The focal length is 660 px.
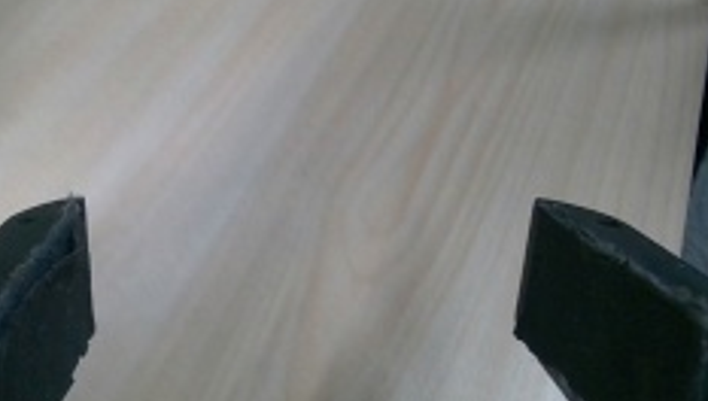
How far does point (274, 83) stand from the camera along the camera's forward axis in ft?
0.638

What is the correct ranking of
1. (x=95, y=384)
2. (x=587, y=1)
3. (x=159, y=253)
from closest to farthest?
(x=95, y=384) < (x=159, y=253) < (x=587, y=1)

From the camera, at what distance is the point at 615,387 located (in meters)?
0.087

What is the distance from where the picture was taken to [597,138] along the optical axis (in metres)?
0.198

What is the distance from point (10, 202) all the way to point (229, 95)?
6.8cm

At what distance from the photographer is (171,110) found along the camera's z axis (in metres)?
0.183

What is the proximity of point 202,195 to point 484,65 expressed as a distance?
9.7 cm

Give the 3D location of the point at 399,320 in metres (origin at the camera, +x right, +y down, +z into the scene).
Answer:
(0.010, 0.028, 0.156)

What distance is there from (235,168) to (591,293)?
0.106 meters

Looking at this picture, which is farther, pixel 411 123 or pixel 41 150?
pixel 411 123

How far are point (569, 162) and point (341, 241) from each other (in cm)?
6.9

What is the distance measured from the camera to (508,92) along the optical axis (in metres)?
0.205

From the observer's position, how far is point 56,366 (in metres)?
0.080

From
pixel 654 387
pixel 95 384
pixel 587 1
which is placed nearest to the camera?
pixel 654 387

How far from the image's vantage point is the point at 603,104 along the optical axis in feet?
0.676

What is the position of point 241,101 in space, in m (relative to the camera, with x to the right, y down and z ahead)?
(-0.033, -0.029, 0.188)

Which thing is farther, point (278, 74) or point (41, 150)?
point (278, 74)

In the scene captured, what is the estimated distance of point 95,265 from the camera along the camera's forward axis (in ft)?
0.500

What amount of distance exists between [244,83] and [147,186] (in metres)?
0.045

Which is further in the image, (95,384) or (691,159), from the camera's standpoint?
(691,159)

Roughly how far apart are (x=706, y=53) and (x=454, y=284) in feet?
0.407

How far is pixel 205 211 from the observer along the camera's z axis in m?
0.166

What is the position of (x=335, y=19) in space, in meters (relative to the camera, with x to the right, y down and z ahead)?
(-0.006, -0.058, 0.214)
